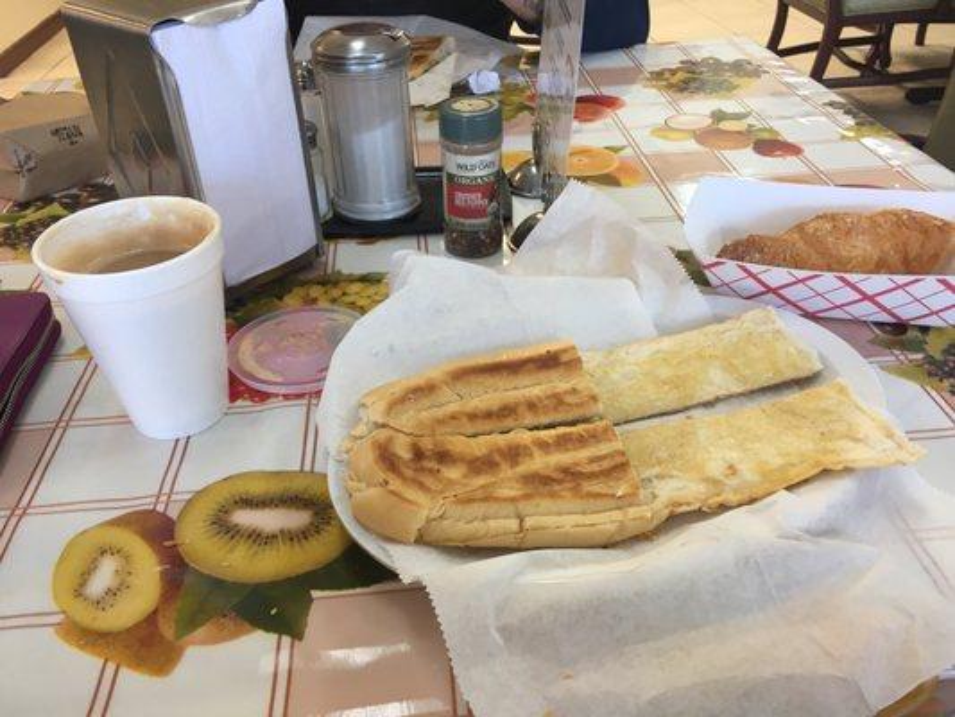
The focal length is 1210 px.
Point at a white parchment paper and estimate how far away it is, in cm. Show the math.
Location: (423, 25)
Endpoints: (301, 31), (518, 52)
Apparent span = √((518 − 301)² + (52 − 31)²) = 218 px
True span ≈ 16.7 cm
Distance = focal length × true span ÷ apparent span = 1210 × 16.7 ÷ 218 = 92.7 cm
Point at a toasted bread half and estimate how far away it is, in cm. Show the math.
Location: (606, 472)
Endpoints: (353, 504), (912, 445)
Apparent span = √((912 − 353)² + (504 − 445)²) = 562 px
True span ≈ 22.2 cm
Distance = focal length × true span ÷ apparent span = 1210 × 22.2 ÷ 562 = 47.8 cm
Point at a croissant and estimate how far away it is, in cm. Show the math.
Location: (855, 244)
Endpoints: (719, 251), (954, 241)
Apparent span = √((954 − 719)² + (251 − 241)²) = 235 px
True span ≈ 11.7 cm
Distance = focal length × true span ÷ apparent span = 1210 × 11.7 ÷ 235 = 60.2 cm
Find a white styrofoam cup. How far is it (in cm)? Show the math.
Location: (149, 312)
Endpoints: (108, 203), (196, 432)
Apparent span = √((196 − 108)² + (432 − 203)²) = 245 px
True span ≈ 10.3 cm
Distance = focal length × true span ÷ apparent span = 1210 × 10.3 ÷ 245 = 50.9 cm
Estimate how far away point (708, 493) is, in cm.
47.6
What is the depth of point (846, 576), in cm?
44.4
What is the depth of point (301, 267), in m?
0.654
